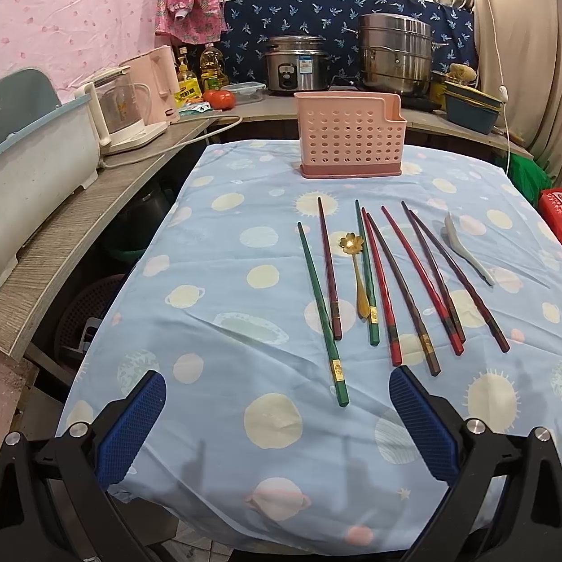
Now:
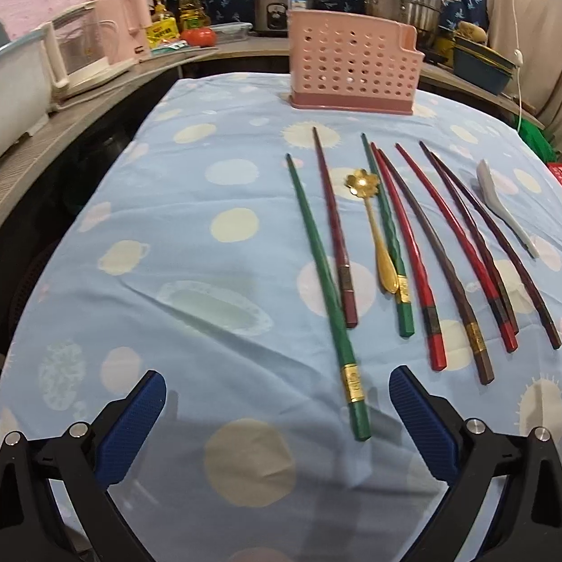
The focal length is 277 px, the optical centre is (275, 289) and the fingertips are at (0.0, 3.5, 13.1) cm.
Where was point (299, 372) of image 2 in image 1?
[304, 365]
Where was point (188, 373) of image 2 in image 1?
[233, 367]
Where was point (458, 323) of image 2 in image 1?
[414, 335]
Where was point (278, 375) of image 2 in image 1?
[291, 367]
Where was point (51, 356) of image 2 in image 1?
[130, 362]
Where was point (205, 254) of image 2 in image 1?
[243, 295]
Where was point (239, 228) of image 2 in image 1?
[266, 278]
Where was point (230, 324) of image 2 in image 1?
[262, 338]
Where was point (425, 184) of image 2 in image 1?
[400, 238]
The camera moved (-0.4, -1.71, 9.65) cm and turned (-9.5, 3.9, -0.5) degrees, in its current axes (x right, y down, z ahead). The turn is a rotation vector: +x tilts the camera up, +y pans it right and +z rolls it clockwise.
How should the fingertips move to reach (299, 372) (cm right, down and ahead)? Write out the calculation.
Match in image 1: (304, 365)
Lens distortion: small
Without the rotation = (304, 365) rotated by (9.5, -3.9, 0.5) degrees = (284, 317)
Shift in y = 317 − 372 = -55 px
Pixels from centre = 317 − 289 = 28 px
Depth = (focal length × move down − pixels from centre × move ahead) / shift = (277 × (-1.71) − 28 × 9.65) / (-55) = (-473.67 − 270.2) / (-55) = -743.87 / (-55) = 13.5 cm
Right of the camera ≈ 1.2 cm
Down from the camera ≈ 4.2 cm
From the fingertips = (right, down, depth) − fingertips = (1.2, 4.2, 13.5) − (0.0, 3.5, 13.1) = (1.2, 0.7, 0.4) cm
Between the fingers? yes
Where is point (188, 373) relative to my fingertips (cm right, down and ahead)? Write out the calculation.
Match in image 1: (233, 367)
Lens distortion: small
Without the rotation = (233, 367) rotated by (9.5, -3.9, 0.5) degrees = (215, 319)
Shift in y = 319 − 373 = -54 px
Pixels from centre = 319 − 289 = 30 px
Depth = (focal length × move down − pixels from centre × move ahead) / shift = (277 × (-1.71) − 30 × 9.65) / (-54) = (-473.67 − 289.5) / (-54) = -763.17 / (-54) = 14.1 cm
Right of the camera ≈ -4.7 cm
Down from the camera ≈ 4.6 cm
From the fingertips = (right, down, depth) − fingertips = (-4.7, 4.6, 14.1) − (0.0, 3.5, 13.1) = (-4.7, 1.1, 1.0) cm
Between the fingers? maybe
